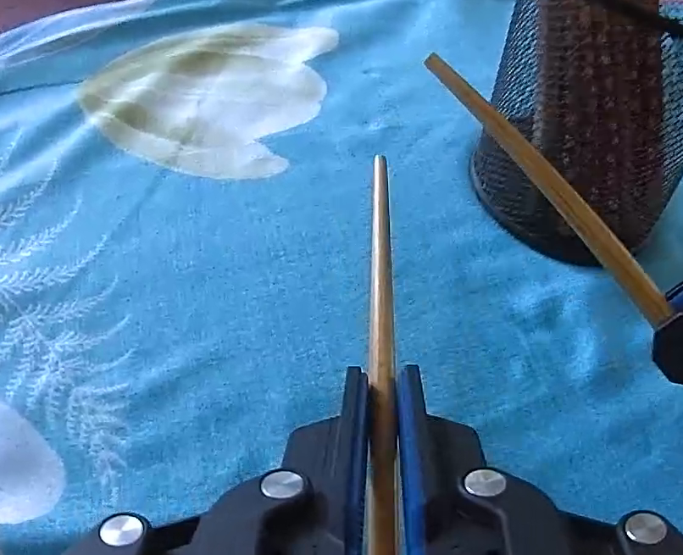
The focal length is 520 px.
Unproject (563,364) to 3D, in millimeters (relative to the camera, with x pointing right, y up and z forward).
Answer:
(68, -28, 151)

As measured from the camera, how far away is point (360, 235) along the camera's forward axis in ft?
0.59

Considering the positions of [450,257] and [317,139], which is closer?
[450,257]

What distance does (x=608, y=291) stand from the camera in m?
0.17

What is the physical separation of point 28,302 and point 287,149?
0.380ft

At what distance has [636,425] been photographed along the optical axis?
13.8 centimetres

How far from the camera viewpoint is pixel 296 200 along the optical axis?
188 mm

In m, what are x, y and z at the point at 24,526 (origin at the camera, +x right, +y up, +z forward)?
(-0.088, -0.069, 0.112)

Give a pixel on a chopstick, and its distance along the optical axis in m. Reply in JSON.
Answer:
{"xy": [380, 297], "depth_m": 0.138}

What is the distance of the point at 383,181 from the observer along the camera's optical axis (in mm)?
173

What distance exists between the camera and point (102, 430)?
133 millimetres

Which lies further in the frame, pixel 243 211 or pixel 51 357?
pixel 243 211

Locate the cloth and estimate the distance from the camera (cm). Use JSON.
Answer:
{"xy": [35, 213], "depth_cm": 17.8}

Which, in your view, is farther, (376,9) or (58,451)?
(376,9)

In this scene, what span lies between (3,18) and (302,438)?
3.903 ft

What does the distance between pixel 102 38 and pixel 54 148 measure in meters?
0.09

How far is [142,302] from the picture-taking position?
0.16 metres

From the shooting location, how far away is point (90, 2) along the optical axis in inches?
53.51
